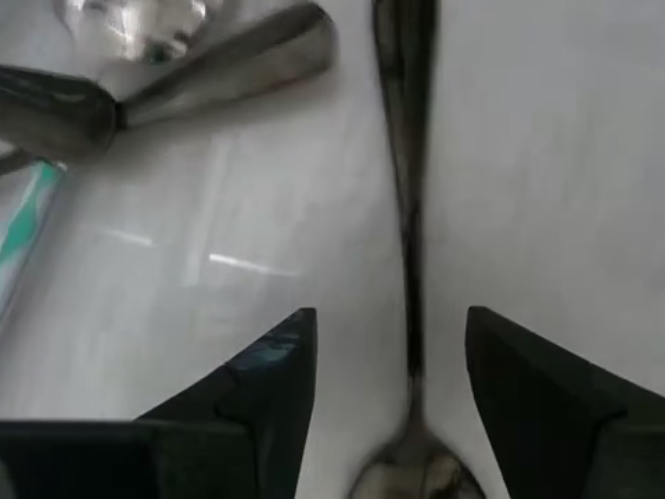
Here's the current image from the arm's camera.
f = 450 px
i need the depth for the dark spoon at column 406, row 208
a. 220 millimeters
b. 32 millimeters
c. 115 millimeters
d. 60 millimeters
c
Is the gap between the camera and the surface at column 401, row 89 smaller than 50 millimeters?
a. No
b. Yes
a
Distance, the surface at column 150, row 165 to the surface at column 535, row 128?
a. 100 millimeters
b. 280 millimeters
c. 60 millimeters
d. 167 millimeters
a
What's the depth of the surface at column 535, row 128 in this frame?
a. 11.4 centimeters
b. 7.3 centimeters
a
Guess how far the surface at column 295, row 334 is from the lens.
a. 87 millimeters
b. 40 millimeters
a
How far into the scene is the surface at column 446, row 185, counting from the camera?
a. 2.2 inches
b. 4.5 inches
b
